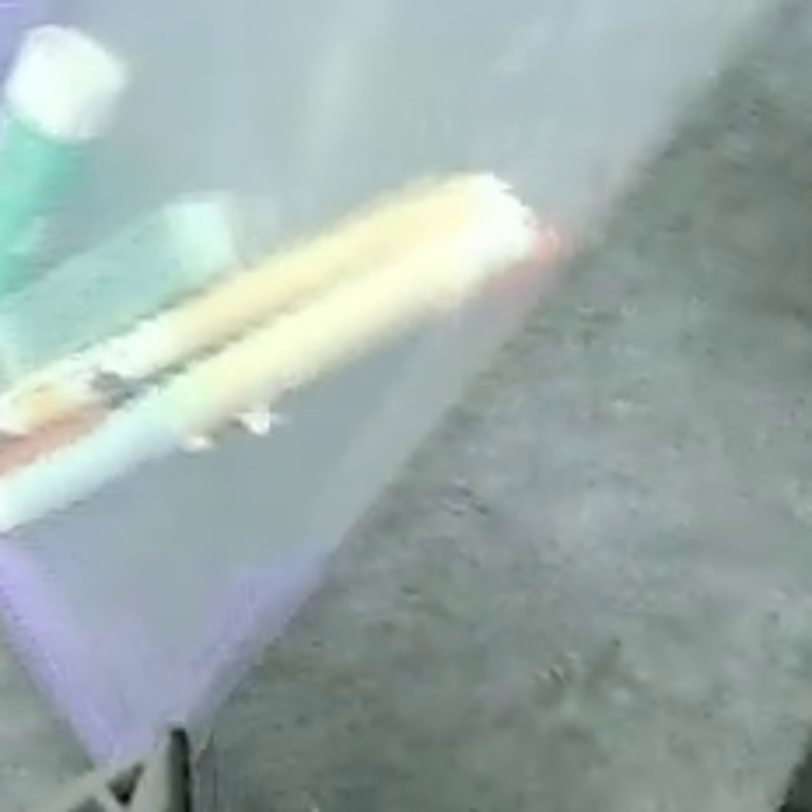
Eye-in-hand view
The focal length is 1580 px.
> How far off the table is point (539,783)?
It's 0.0 in up.
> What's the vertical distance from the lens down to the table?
It's 11.9 in up.
